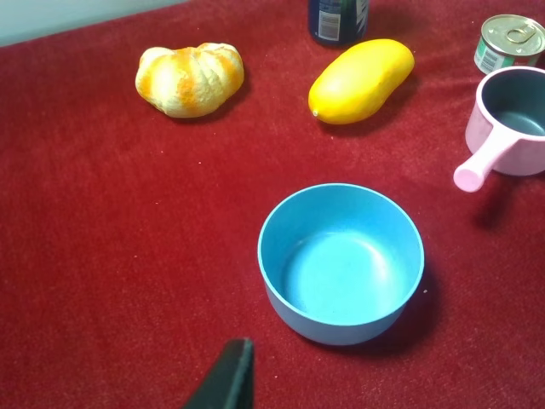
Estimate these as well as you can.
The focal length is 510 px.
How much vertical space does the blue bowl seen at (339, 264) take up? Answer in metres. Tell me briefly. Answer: It stands 0.055 meters high.
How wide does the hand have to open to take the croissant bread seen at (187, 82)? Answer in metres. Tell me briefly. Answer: About 0.067 meters across.
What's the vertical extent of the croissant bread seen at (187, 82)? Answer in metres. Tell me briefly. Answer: It's 0.048 meters tall.
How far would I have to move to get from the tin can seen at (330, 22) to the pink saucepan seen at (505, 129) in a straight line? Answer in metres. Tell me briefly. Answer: Estimated: 0.216 meters.
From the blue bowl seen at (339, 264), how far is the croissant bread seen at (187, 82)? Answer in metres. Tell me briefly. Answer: Just about 0.216 meters.
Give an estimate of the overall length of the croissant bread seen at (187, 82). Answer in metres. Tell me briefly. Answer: About 0.104 meters.
